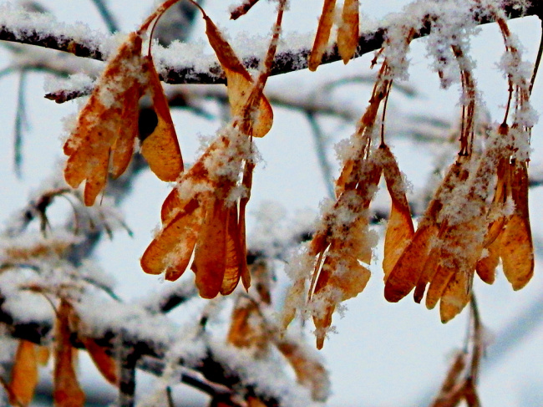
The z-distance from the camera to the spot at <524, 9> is 25.2 centimeters.
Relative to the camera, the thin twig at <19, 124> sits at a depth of 47.2 centimeters.
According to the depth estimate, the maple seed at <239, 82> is 24.3 centimeters from the camera.
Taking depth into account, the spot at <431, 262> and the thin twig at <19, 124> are 27.5 centimeters apart.
